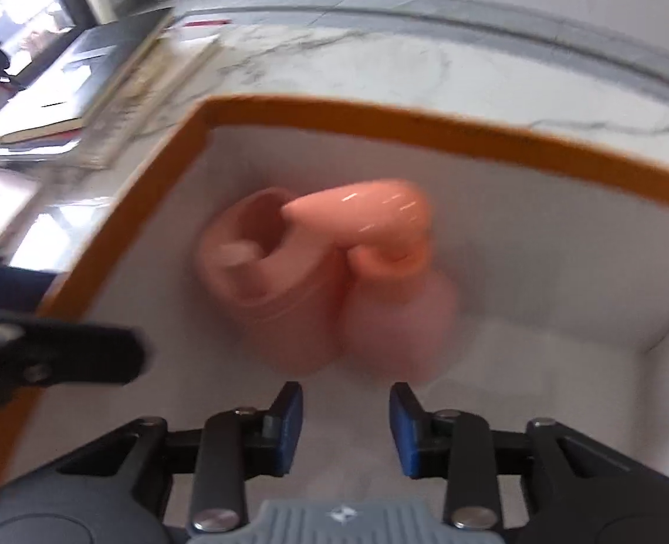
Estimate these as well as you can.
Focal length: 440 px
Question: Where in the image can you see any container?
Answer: <260, 268>

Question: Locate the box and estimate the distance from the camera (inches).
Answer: <471, 140>, 5.0 inches

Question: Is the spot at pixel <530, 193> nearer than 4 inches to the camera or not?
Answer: No

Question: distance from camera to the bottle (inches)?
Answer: 6.1

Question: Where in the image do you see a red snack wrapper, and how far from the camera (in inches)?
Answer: Not visible

